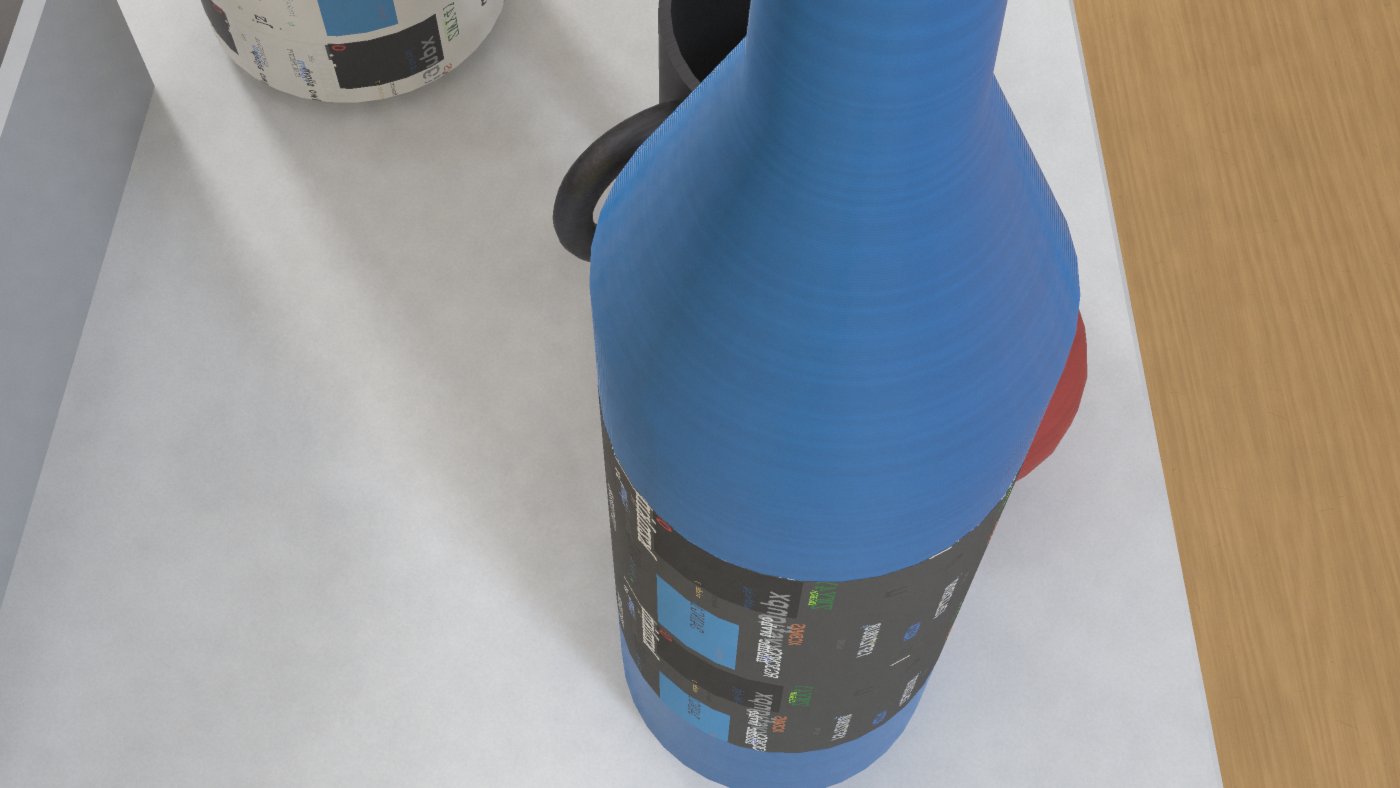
between the point at (451,96) and the point at (622,618) which is further from camera
Answer in a sentence.
Answer: The point at (451,96) is the farther one.
between the point at (986,178) and the point at (578,268) which is further from camera
Answer in a sentence.
Answer: The point at (578,268) is the farther one.
What depth would a depth sensor at the camera report for the point at (447,693) (inches)? Tell me briefly.
Answer: About 17.4 inches from the camera.
